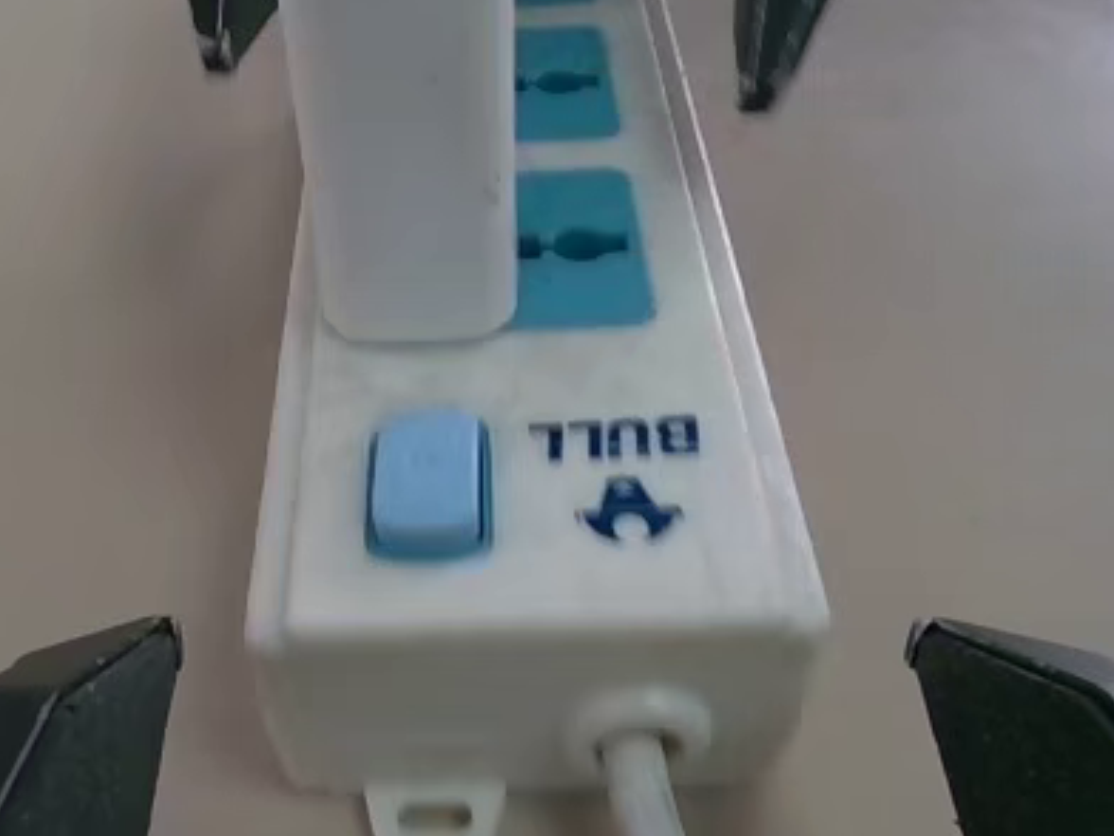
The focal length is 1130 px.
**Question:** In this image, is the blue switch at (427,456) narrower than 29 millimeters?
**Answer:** Yes

